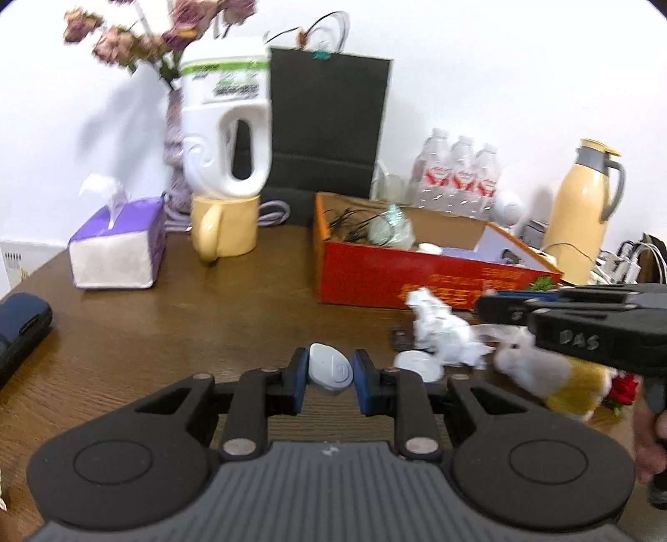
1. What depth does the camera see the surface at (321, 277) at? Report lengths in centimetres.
31.7 cm
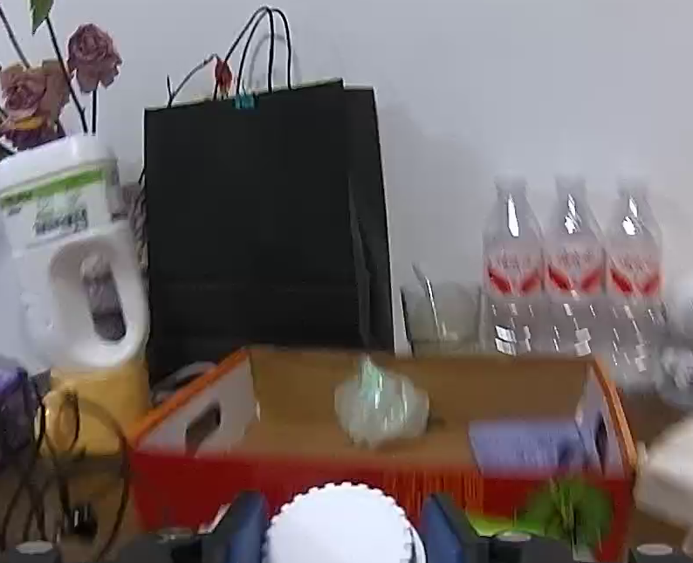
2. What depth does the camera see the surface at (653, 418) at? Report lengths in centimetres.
56.4 cm
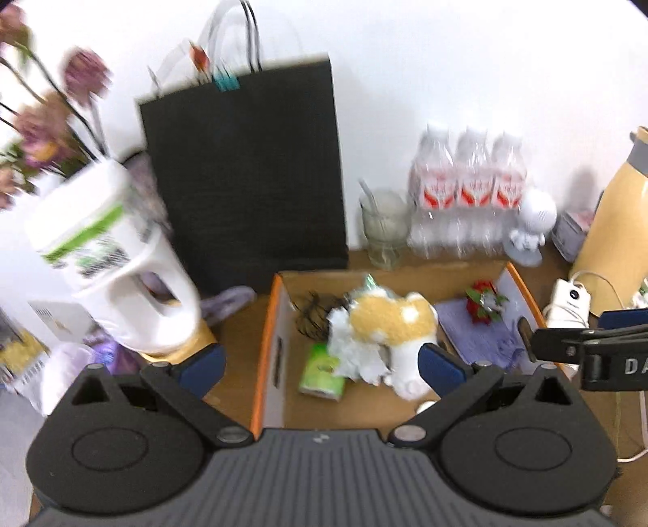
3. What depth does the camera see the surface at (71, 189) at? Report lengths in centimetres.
18.1 cm
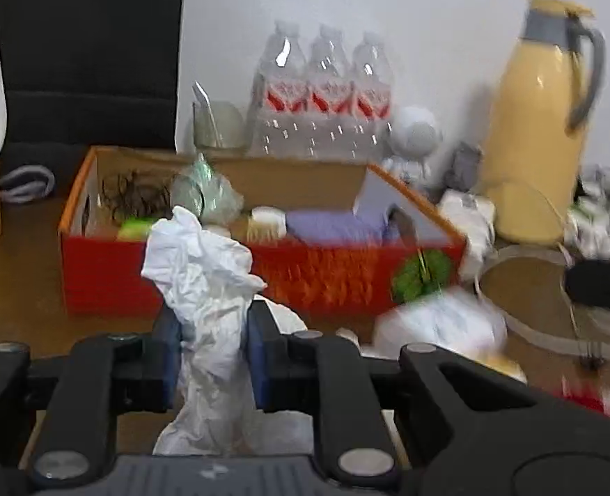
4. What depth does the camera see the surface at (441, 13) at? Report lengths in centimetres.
70.5 cm
